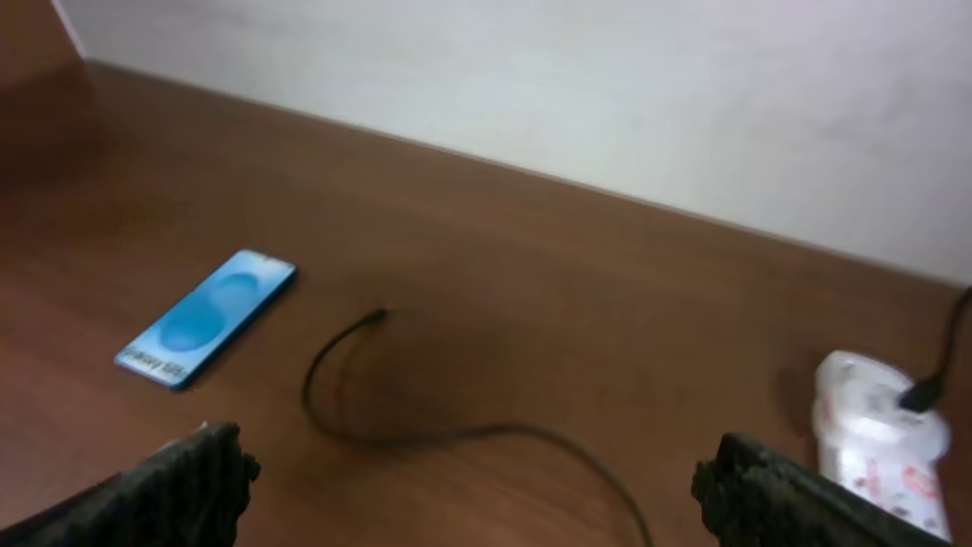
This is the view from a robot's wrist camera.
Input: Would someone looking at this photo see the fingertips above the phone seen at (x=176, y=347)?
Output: No.
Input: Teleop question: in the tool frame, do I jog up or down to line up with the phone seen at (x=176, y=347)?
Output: Down.
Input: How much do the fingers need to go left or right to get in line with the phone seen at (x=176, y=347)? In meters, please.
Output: Left 0.267 m.
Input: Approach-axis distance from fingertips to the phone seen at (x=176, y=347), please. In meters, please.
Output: Approximately 0.287 m.
